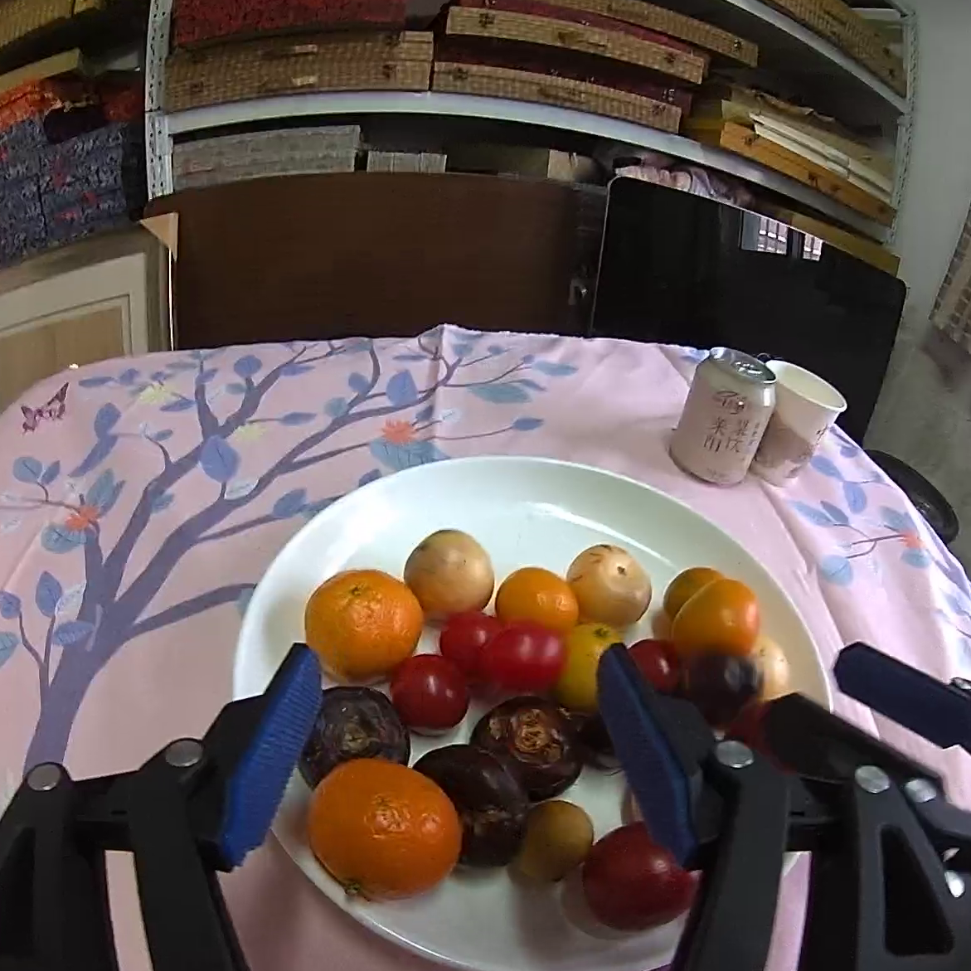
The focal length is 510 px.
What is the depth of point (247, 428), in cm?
34.2
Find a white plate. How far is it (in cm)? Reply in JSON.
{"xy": [549, 501], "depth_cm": 28.4}
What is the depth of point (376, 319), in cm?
97.1
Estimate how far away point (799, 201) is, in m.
0.870
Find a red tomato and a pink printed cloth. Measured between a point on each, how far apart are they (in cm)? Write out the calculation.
Red tomato: pixel (429, 690), depth ≈ 17.6 cm
Pink printed cloth: pixel (150, 510), depth ≈ 27.2 cm
Difference across the image ≈ 19.0 cm
Depth difference = 27.2 - 17.6 = 9.6 cm
Straight-line distance = √(difference across the image² + depth difference²) = √(19.0² + 9.6²) = 21.3 cm
